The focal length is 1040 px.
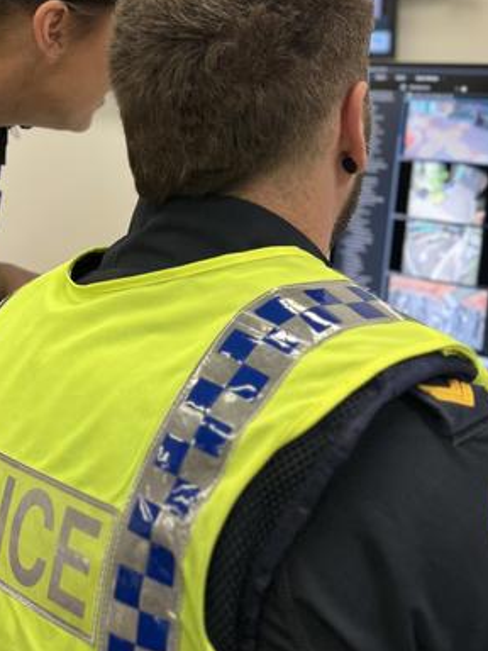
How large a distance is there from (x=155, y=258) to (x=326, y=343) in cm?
16

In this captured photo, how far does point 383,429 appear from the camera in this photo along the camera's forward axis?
0.66 metres

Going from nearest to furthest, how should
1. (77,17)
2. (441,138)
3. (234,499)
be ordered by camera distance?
(234,499) → (77,17) → (441,138)

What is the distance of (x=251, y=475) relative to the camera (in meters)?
0.63

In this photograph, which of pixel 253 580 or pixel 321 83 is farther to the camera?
pixel 321 83

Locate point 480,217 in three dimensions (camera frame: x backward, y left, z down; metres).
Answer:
(-1.53, -0.34, -0.16)

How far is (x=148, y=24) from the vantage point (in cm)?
75

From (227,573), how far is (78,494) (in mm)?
123

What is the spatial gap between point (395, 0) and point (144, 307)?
1339 millimetres

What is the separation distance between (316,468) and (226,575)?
0.27 ft

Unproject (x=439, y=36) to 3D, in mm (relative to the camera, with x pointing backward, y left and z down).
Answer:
(-1914, -363, -536)

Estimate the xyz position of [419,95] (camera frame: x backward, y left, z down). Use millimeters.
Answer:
(-1553, -262, -344)

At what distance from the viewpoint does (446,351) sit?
70cm

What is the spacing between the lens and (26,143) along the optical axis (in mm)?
2534

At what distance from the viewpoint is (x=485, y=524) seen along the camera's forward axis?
655 millimetres

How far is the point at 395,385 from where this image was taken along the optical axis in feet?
2.14

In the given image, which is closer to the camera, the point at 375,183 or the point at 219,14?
the point at 219,14

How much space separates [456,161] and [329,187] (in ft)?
2.56

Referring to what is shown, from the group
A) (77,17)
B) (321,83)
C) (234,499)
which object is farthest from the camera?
(77,17)

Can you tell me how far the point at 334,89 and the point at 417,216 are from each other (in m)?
0.85

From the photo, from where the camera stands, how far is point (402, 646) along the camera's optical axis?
646 millimetres

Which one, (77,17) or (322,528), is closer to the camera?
(322,528)

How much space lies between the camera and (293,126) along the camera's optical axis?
760 mm
